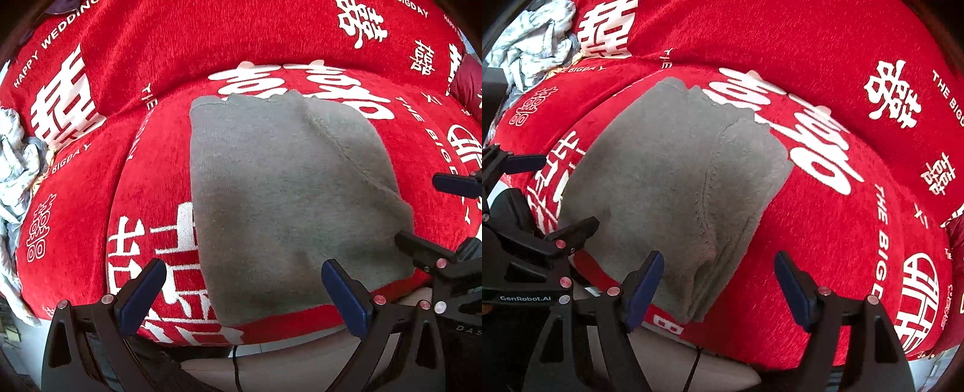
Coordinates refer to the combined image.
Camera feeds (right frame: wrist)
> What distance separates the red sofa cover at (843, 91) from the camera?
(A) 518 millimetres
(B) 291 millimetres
B
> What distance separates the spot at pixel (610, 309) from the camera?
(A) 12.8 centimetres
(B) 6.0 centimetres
B
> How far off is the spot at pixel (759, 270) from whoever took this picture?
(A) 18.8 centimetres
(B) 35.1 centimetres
A
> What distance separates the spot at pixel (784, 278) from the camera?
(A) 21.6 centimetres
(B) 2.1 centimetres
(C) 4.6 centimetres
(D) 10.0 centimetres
D
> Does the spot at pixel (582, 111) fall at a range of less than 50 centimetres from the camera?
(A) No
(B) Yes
B
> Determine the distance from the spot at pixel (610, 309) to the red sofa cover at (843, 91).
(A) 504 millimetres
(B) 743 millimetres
A
